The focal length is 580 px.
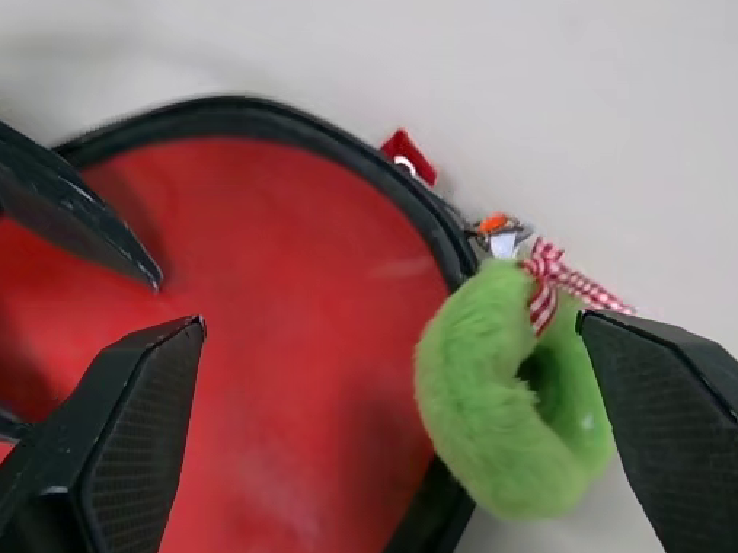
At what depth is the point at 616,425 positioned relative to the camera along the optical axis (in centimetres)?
9.4

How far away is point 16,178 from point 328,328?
95 millimetres

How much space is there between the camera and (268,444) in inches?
5.52

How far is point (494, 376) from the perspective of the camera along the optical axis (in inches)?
4.56

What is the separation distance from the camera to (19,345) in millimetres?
152

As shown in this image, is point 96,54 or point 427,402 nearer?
point 427,402

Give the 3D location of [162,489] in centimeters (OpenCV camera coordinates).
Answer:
(-2.9, 3.0, 7.8)

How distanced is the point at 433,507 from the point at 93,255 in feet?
0.372

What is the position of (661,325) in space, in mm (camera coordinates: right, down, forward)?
(44, 7, 88)

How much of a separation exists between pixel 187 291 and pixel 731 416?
132mm

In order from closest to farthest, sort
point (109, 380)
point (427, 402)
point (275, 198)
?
point (109, 380) < point (427, 402) < point (275, 198)

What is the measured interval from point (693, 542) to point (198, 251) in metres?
0.137

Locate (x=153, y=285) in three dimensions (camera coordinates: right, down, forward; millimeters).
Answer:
(-60, 3, 157)

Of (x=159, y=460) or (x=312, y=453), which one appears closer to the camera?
(x=159, y=460)

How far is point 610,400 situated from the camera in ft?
0.313

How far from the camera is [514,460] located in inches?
4.33

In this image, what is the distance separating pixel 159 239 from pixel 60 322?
36mm

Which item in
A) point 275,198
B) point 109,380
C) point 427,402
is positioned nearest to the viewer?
point 109,380

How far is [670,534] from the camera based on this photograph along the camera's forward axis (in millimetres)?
78

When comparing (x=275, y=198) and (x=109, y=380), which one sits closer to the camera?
(x=109, y=380)

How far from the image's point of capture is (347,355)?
0.154 m

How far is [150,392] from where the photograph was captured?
0.074 meters
